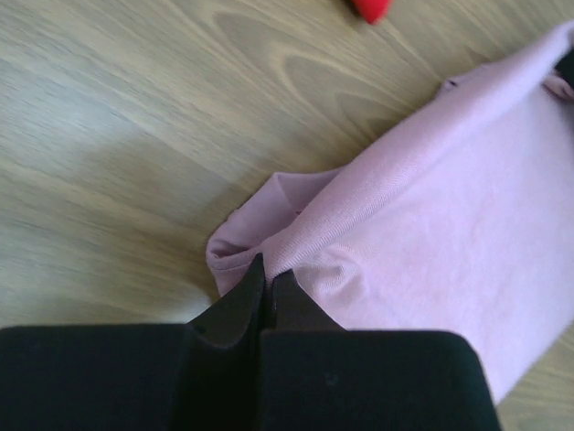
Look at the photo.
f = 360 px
### Compute the depth of the surface at (270, 78) in camera coordinates. In centimeters, please.
about 16.8 cm

### distance camera the surface at (292, 162)
In centimeters, please.
about 17.8 cm

### Which one is closer up, the surface at (391, 61) or the surface at (531, 393)?
the surface at (391, 61)

### Q: distance between the surface at (220, 88) and the surface at (292, 162) in centimeters?
about 4.8 cm

### Depth to the surface at (220, 88), please. In centimeters, please.
about 15.8 cm

### From this vantage point, how far off is the surface at (154, 148) in centimeters?
about 14.9 cm

